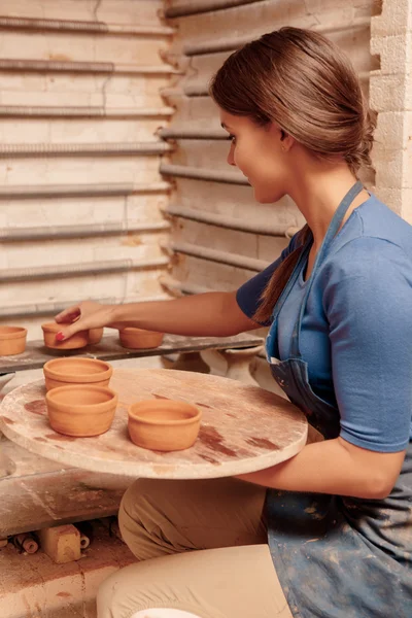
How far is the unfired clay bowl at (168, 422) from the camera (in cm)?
171.8
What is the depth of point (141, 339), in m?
3.254
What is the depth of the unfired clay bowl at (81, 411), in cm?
176.6
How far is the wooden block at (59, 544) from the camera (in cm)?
274.0
